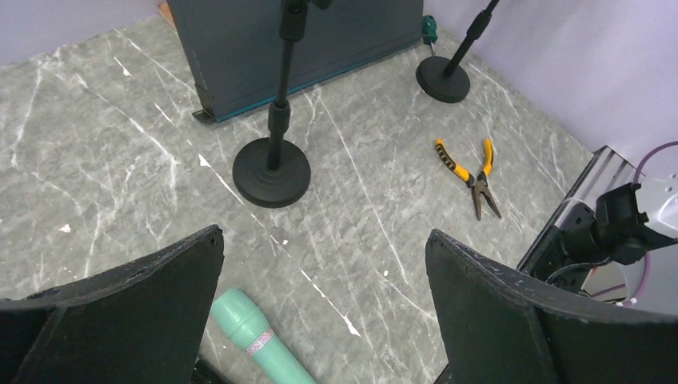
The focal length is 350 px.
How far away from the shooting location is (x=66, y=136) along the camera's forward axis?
453 millimetres

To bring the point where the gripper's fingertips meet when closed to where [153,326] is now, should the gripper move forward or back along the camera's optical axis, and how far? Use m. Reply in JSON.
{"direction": "back", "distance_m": 0.057}

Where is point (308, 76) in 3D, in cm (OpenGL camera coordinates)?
(-4.8, 19.0, -55.8)

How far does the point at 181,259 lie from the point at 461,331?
0.296ft

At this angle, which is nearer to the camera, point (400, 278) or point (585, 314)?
point (585, 314)

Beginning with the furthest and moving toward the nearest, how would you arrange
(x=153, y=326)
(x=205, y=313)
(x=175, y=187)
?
(x=175, y=187)
(x=205, y=313)
(x=153, y=326)

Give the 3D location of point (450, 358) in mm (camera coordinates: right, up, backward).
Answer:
(38, -56, -117)

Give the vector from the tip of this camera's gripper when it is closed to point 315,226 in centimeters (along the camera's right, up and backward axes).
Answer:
(-2.5, -2.6, -32.9)

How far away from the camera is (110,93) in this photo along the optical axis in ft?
1.629

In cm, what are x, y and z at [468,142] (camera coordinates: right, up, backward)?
(23.5, 9.2, -61.9)

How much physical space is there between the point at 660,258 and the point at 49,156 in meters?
0.958

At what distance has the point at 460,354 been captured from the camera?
10.7cm

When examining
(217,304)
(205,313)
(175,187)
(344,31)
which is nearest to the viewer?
(205,313)

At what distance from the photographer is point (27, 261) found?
0.379 meters

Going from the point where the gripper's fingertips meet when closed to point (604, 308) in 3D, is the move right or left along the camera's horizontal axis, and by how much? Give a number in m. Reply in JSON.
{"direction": "right", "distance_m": 0.059}

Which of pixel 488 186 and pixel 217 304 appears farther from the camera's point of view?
pixel 488 186

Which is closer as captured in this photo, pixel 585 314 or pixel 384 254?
pixel 585 314

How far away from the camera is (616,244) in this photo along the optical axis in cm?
45.2

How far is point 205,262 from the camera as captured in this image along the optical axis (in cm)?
12.8

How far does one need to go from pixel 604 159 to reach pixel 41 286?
0.925m

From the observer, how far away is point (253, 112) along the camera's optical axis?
0.539 m

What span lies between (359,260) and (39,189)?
1.339 ft

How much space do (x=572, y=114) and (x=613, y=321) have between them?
821 mm

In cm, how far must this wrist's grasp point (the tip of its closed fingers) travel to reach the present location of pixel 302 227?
32.7

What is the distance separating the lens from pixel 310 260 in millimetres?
455

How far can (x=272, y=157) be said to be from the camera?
452 millimetres

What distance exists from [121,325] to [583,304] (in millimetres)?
103
